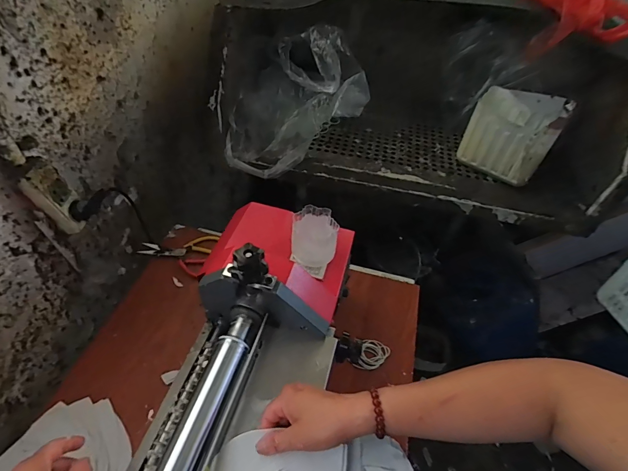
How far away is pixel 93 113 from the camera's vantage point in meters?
0.71

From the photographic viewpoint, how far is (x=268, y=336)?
0.51 meters

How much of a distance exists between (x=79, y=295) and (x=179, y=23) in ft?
2.33

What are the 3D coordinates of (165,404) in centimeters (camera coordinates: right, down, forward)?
(-20.3, 23.2, 49.0)

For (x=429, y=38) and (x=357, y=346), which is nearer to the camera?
(x=357, y=346)

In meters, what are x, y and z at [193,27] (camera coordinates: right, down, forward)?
(-0.335, -0.578, 0.990)

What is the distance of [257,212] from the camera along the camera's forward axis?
65.1 cm

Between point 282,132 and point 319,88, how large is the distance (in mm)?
144

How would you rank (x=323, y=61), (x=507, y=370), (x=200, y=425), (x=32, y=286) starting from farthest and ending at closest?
(x=323, y=61), (x=32, y=286), (x=200, y=425), (x=507, y=370)

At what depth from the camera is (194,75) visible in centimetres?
102.8

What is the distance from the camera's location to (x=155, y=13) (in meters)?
0.82

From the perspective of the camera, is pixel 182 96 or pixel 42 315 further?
pixel 182 96

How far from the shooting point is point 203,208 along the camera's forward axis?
132.6cm

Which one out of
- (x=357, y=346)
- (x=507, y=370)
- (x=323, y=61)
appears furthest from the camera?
(x=323, y=61)

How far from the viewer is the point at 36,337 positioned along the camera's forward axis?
68.7 cm

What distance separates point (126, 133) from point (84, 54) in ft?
0.61

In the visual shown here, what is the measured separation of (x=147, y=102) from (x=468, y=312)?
112.8 centimetres

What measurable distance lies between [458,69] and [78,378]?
3.578ft

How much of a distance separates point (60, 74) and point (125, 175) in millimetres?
255

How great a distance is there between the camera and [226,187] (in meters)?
1.50

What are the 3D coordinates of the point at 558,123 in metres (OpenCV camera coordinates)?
(0.551, -0.253, 0.802)

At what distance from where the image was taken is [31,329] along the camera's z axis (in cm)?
67.2

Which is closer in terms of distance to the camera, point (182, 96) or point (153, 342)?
point (153, 342)
